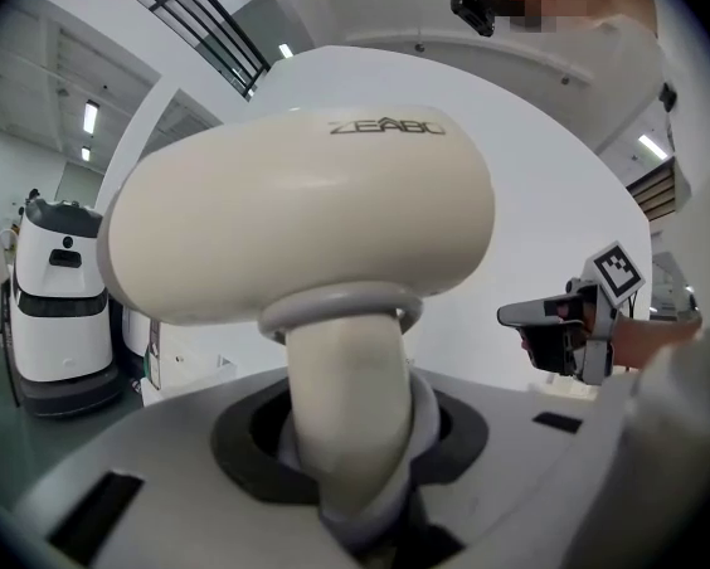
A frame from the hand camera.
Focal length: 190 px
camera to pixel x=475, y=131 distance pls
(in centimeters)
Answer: roughly 88.3 cm
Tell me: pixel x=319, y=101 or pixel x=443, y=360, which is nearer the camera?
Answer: pixel x=443, y=360
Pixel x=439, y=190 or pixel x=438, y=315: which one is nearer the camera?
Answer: pixel x=439, y=190
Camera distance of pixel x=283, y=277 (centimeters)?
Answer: roughly 6.3 cm
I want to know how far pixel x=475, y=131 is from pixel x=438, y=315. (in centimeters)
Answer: roughly 117.5 cm
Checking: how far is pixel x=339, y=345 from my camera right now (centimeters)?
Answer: roughly 6.5 cm
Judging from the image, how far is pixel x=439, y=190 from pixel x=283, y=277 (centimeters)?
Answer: roughly 6.2 cm
